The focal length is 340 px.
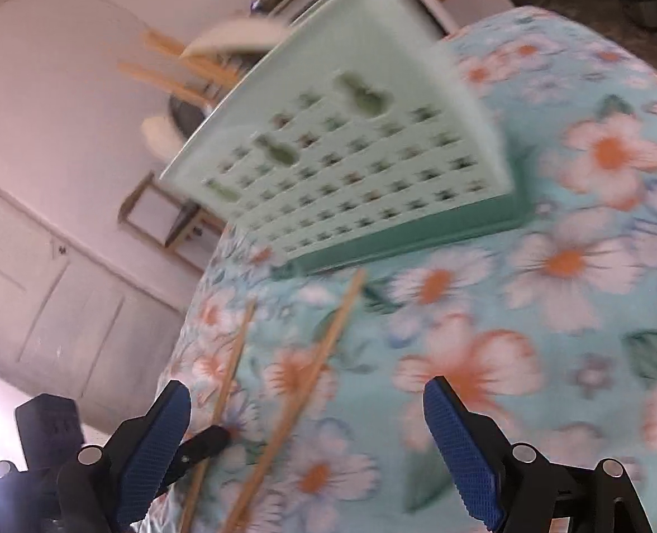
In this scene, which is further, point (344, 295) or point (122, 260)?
point (122, 260)

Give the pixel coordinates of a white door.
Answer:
(3, 286)

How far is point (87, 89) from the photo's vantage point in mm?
1513

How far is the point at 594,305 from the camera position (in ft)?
0.37

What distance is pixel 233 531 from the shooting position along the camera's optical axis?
170mm

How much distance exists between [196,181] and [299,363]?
0.14 meters

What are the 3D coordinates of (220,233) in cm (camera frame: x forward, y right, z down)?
(192.5, -62.4, -19.8)

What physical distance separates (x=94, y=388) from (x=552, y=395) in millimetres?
1890

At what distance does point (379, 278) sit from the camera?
219 millimetres

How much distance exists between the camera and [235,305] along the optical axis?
1.036ft

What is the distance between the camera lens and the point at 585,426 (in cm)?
9.1

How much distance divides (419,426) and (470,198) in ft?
0.37

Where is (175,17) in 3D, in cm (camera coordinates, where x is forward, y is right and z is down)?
(184.3, -107.3, -187.5)

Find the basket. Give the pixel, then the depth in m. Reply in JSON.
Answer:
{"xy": [355, 152], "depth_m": 0.157}

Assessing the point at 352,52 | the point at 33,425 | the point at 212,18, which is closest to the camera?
the point at 352,52

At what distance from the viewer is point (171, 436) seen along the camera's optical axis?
85 mm

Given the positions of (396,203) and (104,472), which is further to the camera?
(396,203)

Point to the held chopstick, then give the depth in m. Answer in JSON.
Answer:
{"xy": [216, 414], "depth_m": 0.254}

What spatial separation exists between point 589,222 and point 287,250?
20.1 cm

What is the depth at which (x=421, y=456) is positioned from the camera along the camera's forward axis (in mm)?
132
